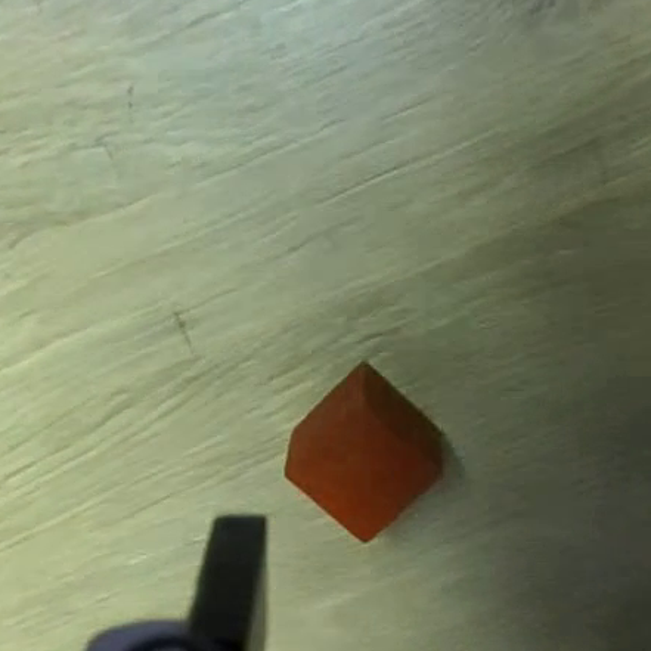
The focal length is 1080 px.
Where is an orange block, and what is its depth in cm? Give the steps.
Location: (365, 439)
Endpoints: (316, 503), (413, 406)
Apparent span = sqrt((413 - 316)**2 + (503 - 406)**2) = 137 px
Physical span ~ 5.0 cm
Distance from the camera = focal length * physical span / apparent span = 1080 * 5.0 / 137 = 39.4 cm
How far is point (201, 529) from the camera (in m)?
0.42
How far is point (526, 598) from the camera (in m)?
0.42
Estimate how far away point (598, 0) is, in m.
0.34
